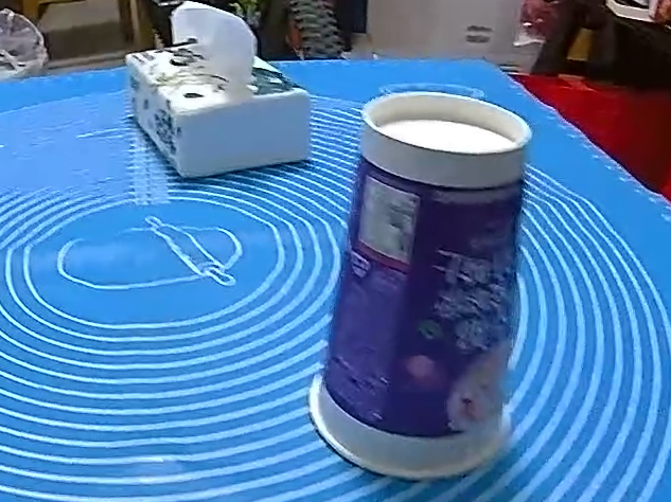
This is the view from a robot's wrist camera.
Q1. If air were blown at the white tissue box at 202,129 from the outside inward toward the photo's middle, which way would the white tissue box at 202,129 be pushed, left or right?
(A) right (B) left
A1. (A) right

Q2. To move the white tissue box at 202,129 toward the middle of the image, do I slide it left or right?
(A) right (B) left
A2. (A) right

